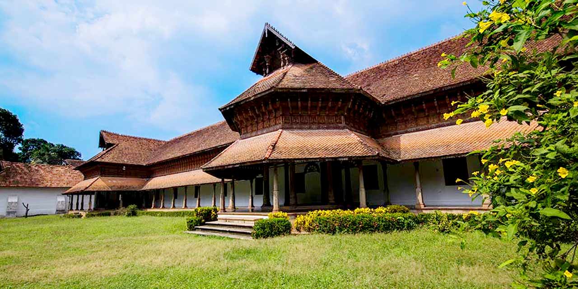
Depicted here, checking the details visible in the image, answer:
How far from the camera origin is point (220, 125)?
29578mm

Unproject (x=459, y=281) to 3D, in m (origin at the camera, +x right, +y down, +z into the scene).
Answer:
(2.92, 2.35, 5.27)

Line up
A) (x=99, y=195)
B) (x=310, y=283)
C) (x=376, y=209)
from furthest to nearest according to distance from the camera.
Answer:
(x=99, y=195) > (x=376, y=209) > (x=310, y=283)

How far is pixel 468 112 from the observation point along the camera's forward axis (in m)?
13.9

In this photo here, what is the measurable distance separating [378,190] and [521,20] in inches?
599

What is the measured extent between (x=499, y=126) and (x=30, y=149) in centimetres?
9146

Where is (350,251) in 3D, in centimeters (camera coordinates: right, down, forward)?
(156, 272, 780)

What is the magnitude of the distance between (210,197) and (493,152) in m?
25.1

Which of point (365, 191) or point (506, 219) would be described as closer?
point (506, 219)

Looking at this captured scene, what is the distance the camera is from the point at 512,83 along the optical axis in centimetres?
225

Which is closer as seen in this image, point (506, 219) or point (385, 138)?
point (506, 219)

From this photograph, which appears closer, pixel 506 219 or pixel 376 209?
pixel 506 219

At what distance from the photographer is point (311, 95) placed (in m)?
13.8

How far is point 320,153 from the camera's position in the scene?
12078 millimetres

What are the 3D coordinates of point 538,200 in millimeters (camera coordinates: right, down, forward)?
(1509, 339, 1857)

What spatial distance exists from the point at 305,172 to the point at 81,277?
40.5 ft

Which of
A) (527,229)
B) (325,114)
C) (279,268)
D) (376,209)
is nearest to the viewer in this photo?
(527,229)

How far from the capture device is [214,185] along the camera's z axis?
23.4m

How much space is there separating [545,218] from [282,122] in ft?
40.1

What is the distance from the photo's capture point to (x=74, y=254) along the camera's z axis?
31.8 feet

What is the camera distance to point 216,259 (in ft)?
25.6

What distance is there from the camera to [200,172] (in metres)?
25.8

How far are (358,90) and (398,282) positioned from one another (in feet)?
31.4
